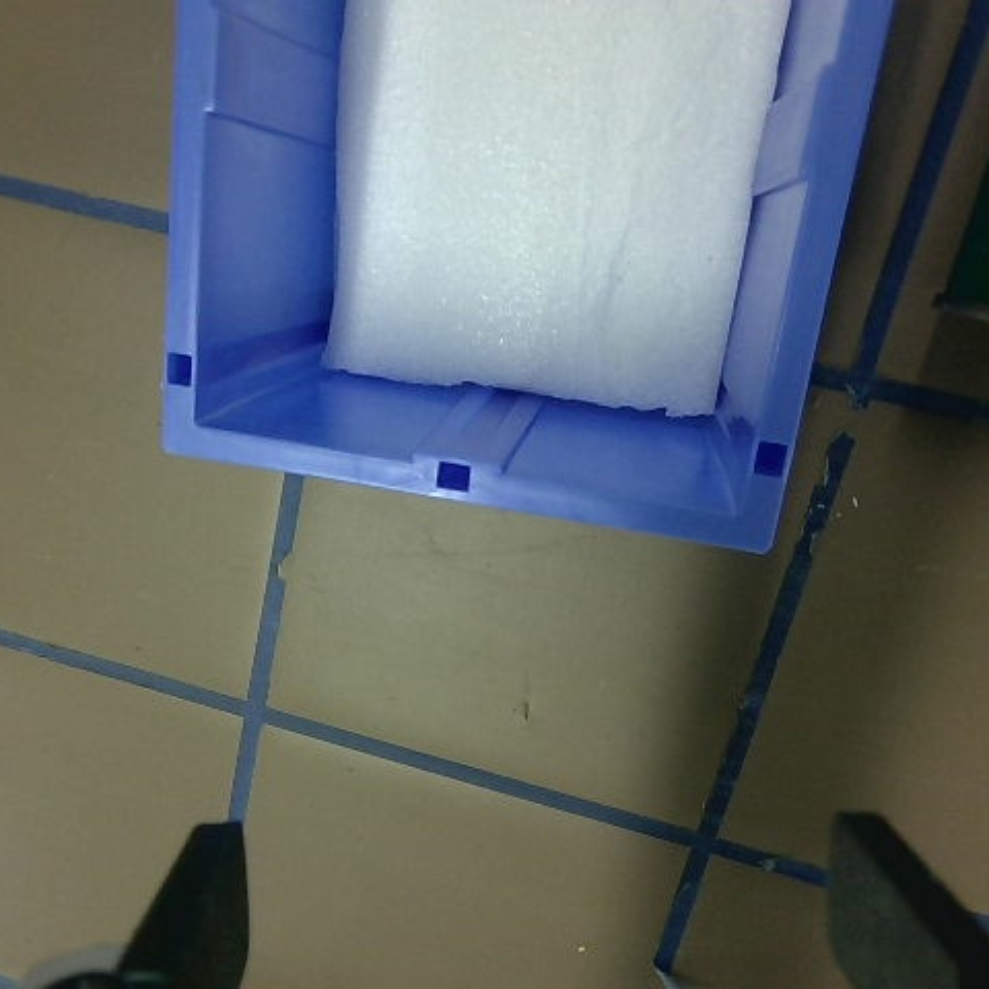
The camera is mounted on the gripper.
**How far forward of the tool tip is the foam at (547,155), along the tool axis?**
Estimated 0.23 m.

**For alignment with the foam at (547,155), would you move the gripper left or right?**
Hmm, right.

